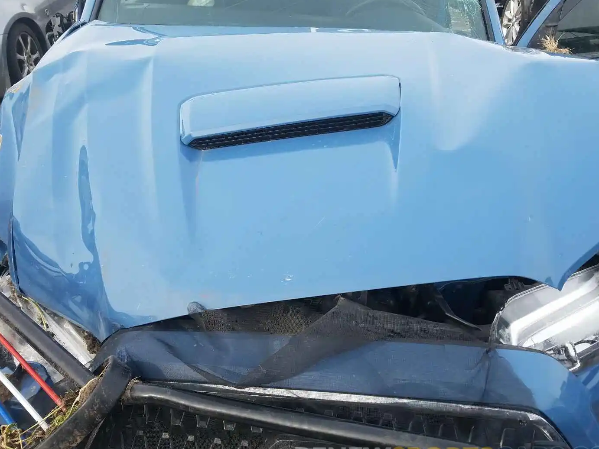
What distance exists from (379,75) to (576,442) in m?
1.02

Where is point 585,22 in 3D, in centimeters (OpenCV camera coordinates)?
(160, -113, 295)

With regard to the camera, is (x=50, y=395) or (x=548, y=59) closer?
(x=50, y=395)

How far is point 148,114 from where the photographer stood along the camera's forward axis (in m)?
1.42

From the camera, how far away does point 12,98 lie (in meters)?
1.88

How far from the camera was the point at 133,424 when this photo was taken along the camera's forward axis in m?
1.11

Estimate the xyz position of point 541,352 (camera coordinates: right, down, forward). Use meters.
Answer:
(0.55, 0.29, 1.19)

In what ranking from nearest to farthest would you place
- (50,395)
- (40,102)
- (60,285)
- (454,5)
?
(50,395) < (60,285) < (40,102) < (454,5)

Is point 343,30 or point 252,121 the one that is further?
point 343,30

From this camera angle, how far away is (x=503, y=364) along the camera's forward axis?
3.78 ft

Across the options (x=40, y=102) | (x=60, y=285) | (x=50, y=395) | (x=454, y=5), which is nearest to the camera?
(x=50, y=395)

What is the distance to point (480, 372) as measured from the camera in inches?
44.7

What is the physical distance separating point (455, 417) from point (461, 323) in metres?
0.28

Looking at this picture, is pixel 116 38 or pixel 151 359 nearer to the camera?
pixel 151 359

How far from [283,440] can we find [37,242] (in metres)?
0.82

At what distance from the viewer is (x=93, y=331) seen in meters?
1.28

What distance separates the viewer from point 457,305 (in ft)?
5.04

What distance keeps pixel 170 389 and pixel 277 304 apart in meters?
0.33

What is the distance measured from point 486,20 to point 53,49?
5.78 feet

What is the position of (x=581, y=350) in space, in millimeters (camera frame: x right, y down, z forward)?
(686, 307, 1278)

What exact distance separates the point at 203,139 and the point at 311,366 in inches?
25.1

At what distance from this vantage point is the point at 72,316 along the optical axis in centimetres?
132

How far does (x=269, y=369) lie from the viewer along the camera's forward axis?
1121mm
